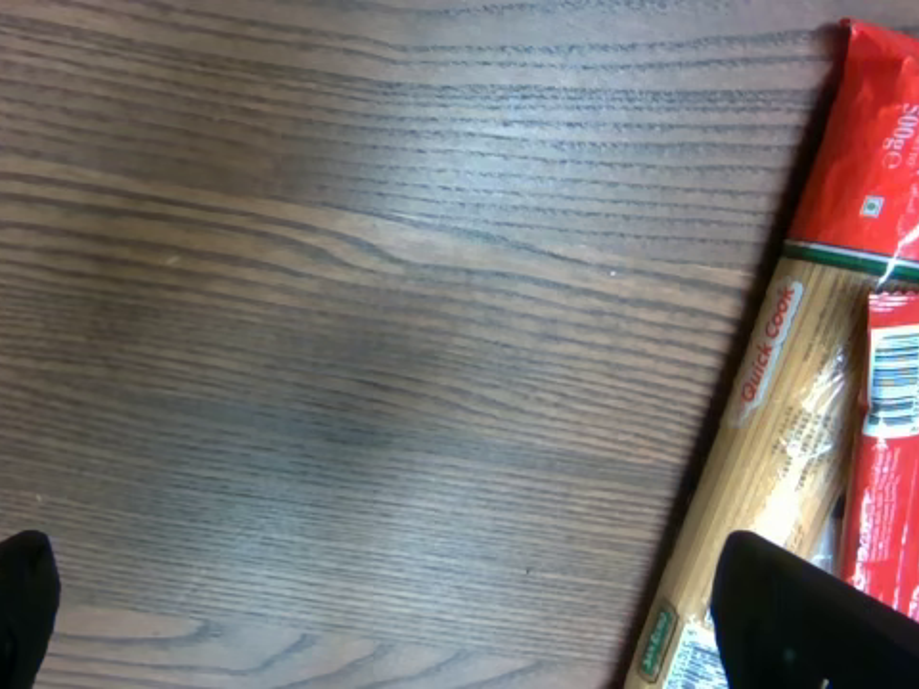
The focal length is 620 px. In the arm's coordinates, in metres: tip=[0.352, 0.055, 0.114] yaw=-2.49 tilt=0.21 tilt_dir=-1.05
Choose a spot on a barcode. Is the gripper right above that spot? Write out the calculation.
Barcode: at (898, 374)
Where the gripper would land: (363, 357)
Offset right in the picture: about 0.152 m
Offset up in the picture: about 0.008 m, after correcting for the viewing angle (in raw pixels, the point is below the landing spot)
Picture right, in the arm's axes = (cos(yaw), sin(yaw)) = (cos(-2.49), sin(-2.49)) = (-0.795, -0.606)
Picture up, in the arm's axes = (-sin(yaw), cos(yaw)) = (0.606, -0.795)
Move = offset right * picture right + offset up * picture up = 0.152 * (-0.795, -0.606) + 0.008 * (0.606, -0.795) = (-0.116, -0.098) m
Target = tip + move = (0.352, 0.055) + (-0.116, -0.098) = (0.236, -0.043) m
Length of the move = sqrt((-0.116)^2 + (-0.098)^2) = 0.152 m
Lined up (within 0.02 m)? 0.152 >= 0.02, so no
